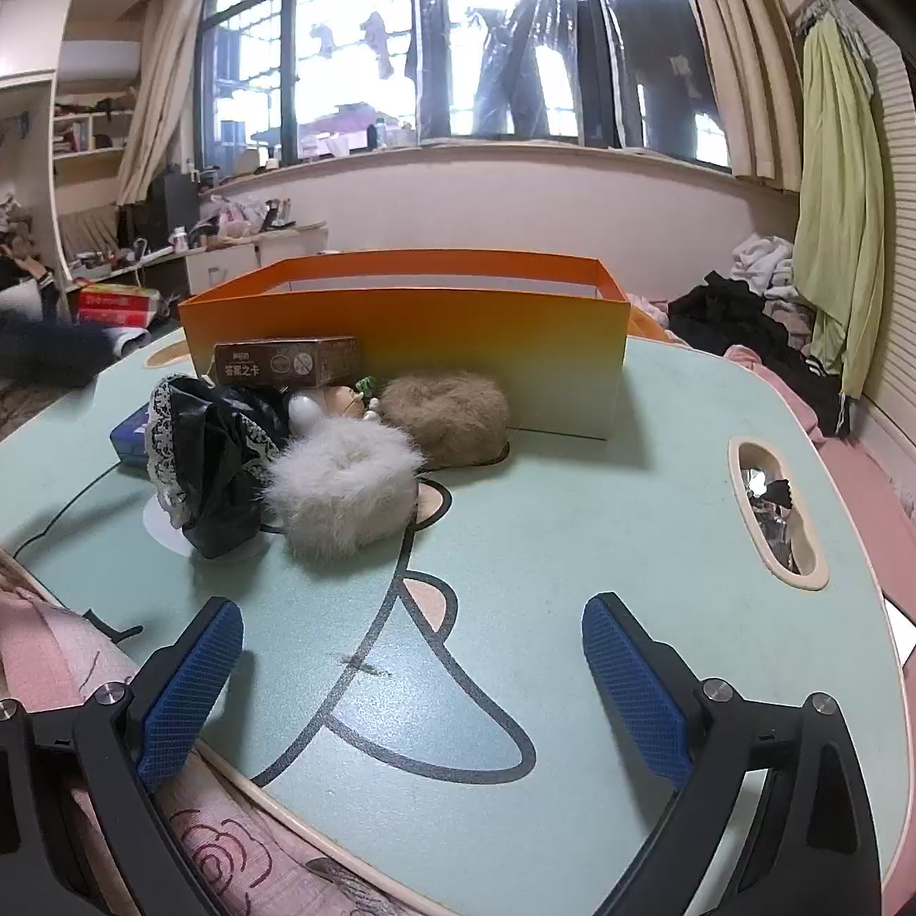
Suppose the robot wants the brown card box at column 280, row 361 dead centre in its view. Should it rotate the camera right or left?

left

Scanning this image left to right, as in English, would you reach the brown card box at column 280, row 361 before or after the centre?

before

